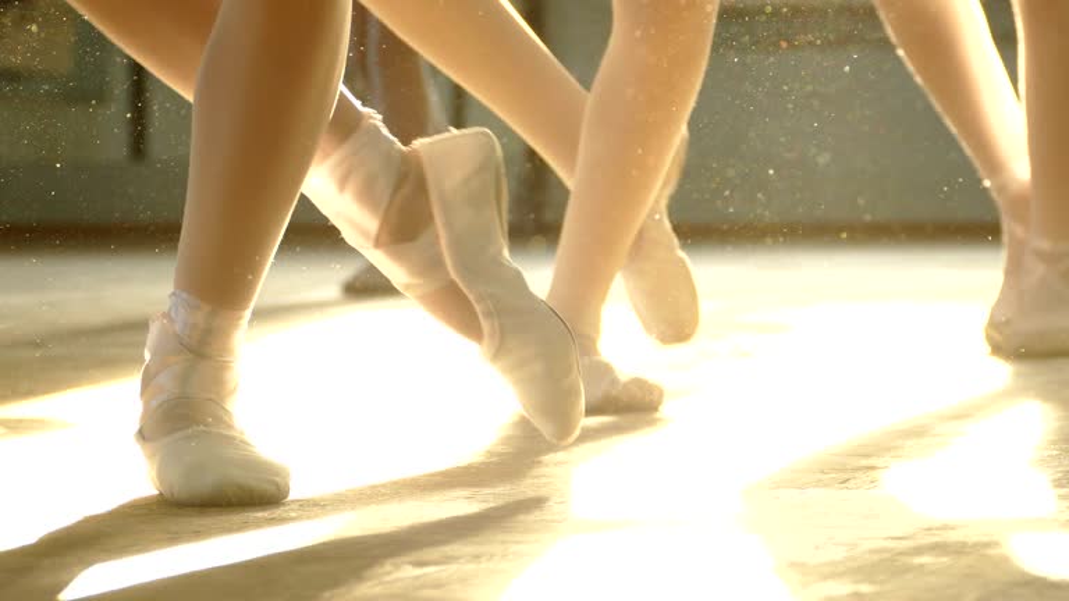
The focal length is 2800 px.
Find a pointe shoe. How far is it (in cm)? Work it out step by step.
Position in the image: (501, 281)
Opposite edges: (443, 134), (565, 443)
Apparent size = √((565 − 443)² + (443 − 134)²) = 332 px
True size ≈ 22.0 cm
Depth = focal length × true size / apparent size = 2800 × 22.0 / 332 = 185.5 cm
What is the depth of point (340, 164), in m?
1.863
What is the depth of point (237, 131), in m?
1.719
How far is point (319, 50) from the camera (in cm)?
173.3
